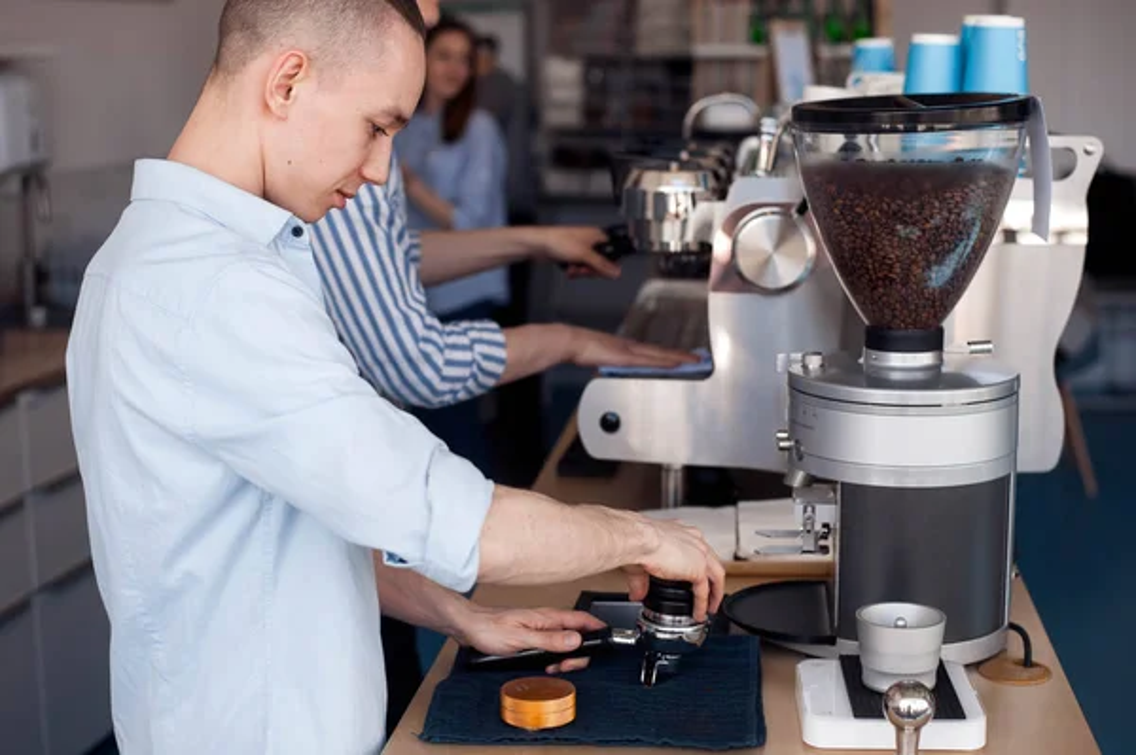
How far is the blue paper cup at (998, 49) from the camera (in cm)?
212.1
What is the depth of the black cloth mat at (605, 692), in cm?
157.3
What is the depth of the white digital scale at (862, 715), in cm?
149.6
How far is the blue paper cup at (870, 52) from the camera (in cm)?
291.6
